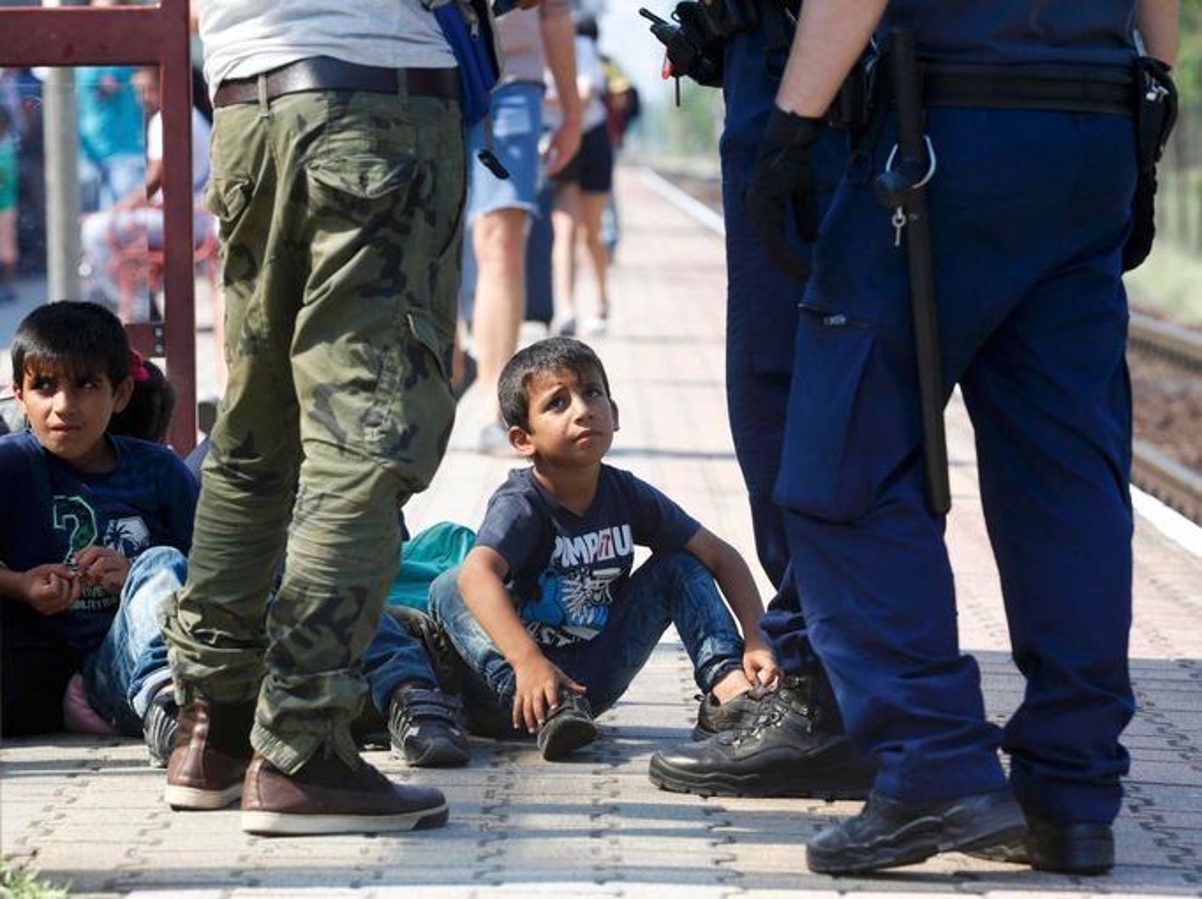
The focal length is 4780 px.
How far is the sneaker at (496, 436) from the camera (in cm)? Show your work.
Edges: (499, 421), (499, 455)
Actual size parallel to the image plane ≈ 12.9 cm
Apparent size = 455 - 421 = 34 px
Depth = focal length × actual size / apparent size = 4780 × 12.9 / 34 = 1813.6 cm
